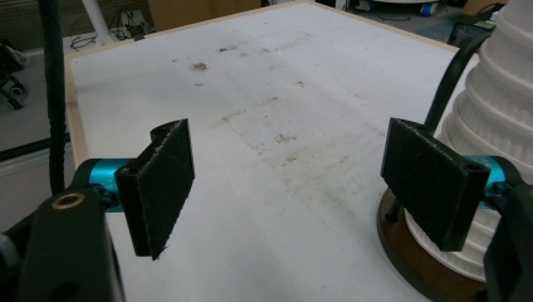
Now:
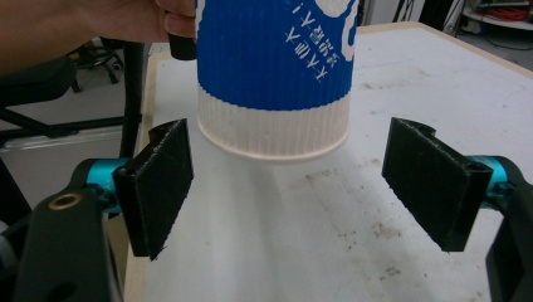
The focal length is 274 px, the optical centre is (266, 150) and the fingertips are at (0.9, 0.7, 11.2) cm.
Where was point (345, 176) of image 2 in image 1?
[252, 112]
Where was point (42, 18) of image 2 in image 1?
out of view
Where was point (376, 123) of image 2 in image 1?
[274, 75]
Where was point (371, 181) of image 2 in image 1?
[272, 111]
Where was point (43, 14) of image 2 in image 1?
out of view
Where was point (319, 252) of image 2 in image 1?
[238, 160]
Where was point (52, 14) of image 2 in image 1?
out of view
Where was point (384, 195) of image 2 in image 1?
[282, 118]
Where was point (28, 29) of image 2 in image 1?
out of view
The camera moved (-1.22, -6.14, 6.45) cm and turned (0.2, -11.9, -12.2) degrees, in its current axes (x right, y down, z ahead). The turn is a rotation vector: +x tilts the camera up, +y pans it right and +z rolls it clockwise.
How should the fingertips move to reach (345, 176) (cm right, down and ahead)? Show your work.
Match in image 1: (252, 112)
Lens distortion: small
With the camera's turn undone = (252, 112) rotated by (-0.2, 11.9, 12.2) degrees = (317, 116)
Shift in y = 116 - 176 = -60 px
Pixels from centre = 116 - 150 = -34 px
Depth = (focal length * move down - pixels from centre * move ahead) / shift = (274 * (-6.14) - (-34) * 6.45) / (-60) = (-1682.36 - (-219.3)) / (-60) = -1463.06 / (-60) = 24.4 cm
Right of the camera = (x - centre x) * depth / focal length = (345 - 266) * 24.4 / 274 = 7.0 cm
Down from the camera = (y - centre y) * depth / focal length = (176 - 150) * 24.4 / 274 = 2.3 cm
Offset = (right, down, depth) - fingertips = (7.0, 2.3, 24.4) - (0.9, 0.7, 11.2) = (6.1, 1.6, 13.2) cm
If I closed now, would that point be between the fingertips? no
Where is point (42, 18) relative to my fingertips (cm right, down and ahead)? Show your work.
Match in image 1: out of view, so can't triangulate
Depth: about 22.9 cm
Right of the camera: about -18.9 cm
Down from the camera: about -11.1 cm
Offset = (right, down, depth) - fingertips = (-18.9, -11.1, 22.9) - (0.9, 0.7, 11.2) = (-19.8, -11.8, 11.7) cm
If I closed now, would that point be between the fingertips? no
